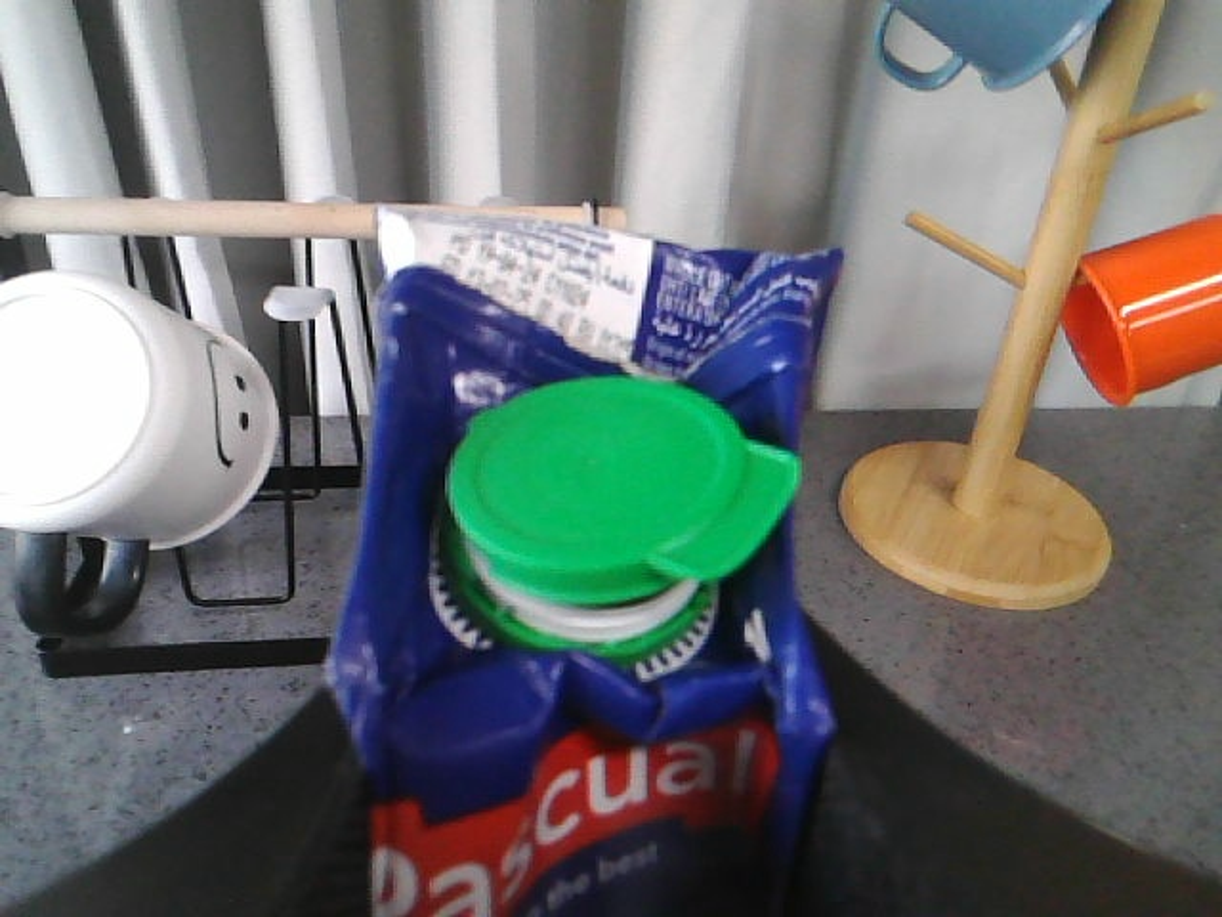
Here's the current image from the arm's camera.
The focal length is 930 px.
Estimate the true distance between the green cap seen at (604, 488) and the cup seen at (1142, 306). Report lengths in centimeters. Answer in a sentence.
The 3D distance between the green cap seen at (604, 488) and the cup seen at (1142, 306) comes to 40 centimeters.
